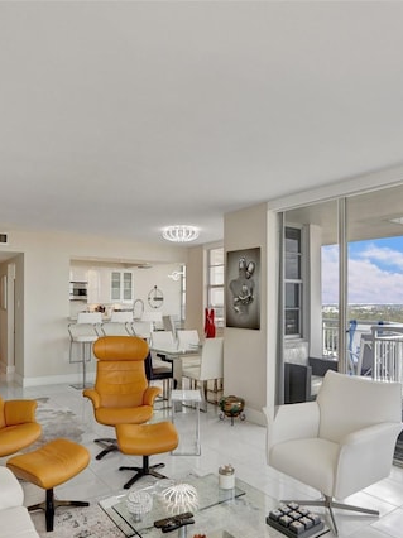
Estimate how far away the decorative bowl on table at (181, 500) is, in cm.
228.5
